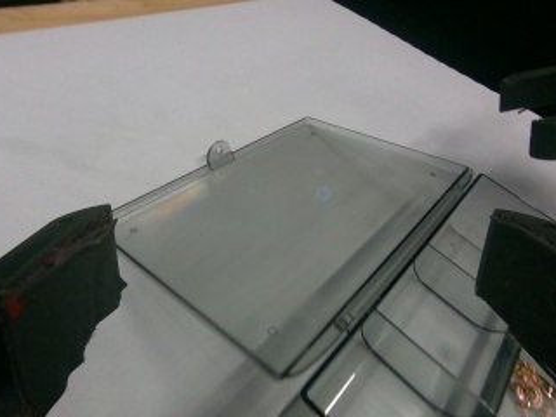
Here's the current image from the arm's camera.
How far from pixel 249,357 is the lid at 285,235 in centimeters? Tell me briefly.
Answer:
I get 7cm.
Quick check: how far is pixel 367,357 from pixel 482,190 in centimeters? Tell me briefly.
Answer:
It comes to 19cm.
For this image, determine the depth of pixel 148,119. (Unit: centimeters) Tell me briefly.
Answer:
Roughly 25cm from the viewpoint.
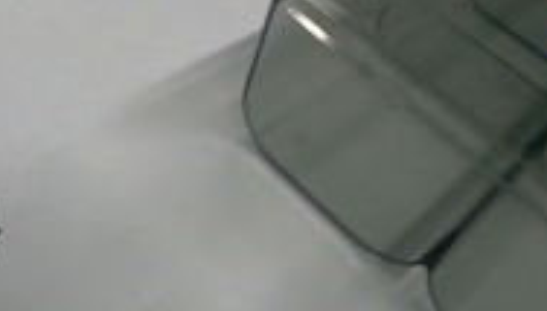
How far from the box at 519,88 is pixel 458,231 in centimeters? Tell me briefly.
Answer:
I get 10cm.
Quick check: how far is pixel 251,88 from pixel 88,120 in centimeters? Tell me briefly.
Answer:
It comes to 4cm.
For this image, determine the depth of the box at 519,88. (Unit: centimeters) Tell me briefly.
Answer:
Roughly 21cm from the viewpoint.
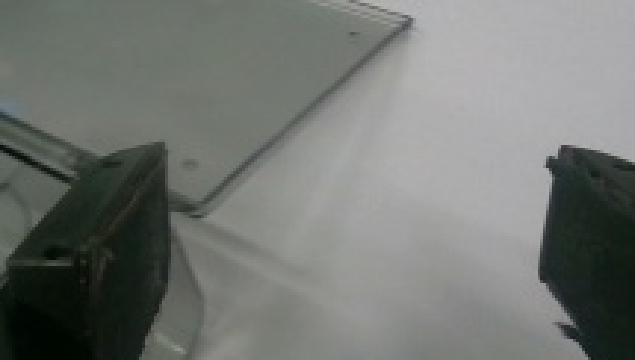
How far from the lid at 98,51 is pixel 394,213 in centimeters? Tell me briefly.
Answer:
I get 13cm.
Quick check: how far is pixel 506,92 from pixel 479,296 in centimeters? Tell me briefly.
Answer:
It comes to 7cm.
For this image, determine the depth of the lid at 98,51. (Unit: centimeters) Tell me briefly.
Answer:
Roughly 23cm from the viewpoint.
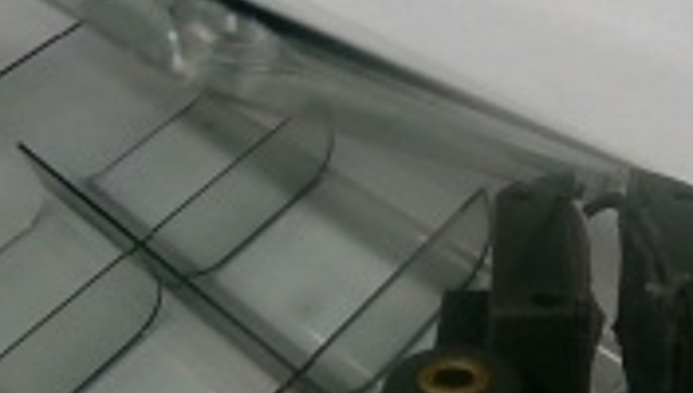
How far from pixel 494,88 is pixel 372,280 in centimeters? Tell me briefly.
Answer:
I get 7cm.
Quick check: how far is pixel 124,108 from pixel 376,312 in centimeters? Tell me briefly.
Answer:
It comes to 10cm.
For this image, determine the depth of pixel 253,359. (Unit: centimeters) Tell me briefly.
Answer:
Roughly 21cm from the viewpoint.
